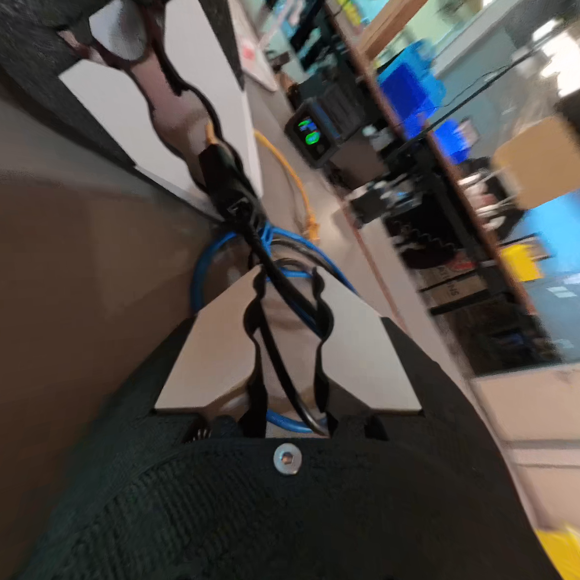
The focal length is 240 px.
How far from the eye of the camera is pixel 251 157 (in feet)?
0.515

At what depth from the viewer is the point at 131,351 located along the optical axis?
11.5cm

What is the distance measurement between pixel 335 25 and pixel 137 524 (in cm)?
228.6

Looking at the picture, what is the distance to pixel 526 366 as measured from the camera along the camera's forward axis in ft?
10.006

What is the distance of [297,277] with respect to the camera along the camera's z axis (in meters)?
0.229

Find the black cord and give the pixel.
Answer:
(282, 291)

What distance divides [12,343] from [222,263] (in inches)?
4.27

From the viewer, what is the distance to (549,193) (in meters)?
1.105

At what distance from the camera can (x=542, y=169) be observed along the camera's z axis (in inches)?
43.32

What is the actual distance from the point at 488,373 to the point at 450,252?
2.500 meters

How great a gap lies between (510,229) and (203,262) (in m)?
2.327

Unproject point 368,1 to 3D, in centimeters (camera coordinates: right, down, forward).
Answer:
(100.8, -367.7, 310.6)

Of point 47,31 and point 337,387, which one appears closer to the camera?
point 337,387

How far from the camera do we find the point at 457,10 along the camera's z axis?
111.71 inches

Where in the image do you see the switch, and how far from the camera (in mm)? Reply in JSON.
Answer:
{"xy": [226, 178], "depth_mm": 154}

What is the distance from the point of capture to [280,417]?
5.63 inches

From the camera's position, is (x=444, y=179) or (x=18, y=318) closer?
(x=18, y=318)

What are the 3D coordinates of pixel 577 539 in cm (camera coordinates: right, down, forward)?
(18.1, 15.7, 15.3)

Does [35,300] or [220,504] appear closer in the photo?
[220,504]
